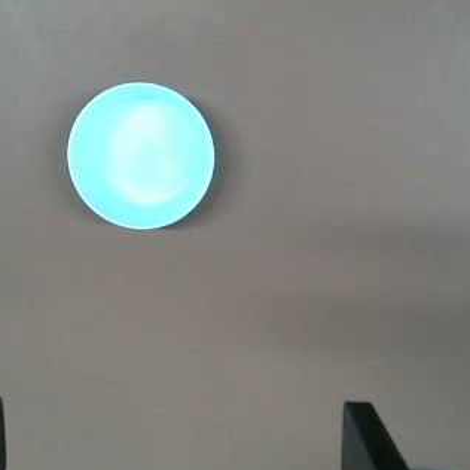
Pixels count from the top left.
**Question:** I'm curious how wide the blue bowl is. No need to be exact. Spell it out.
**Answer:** One hundred twenty-two millimetres.

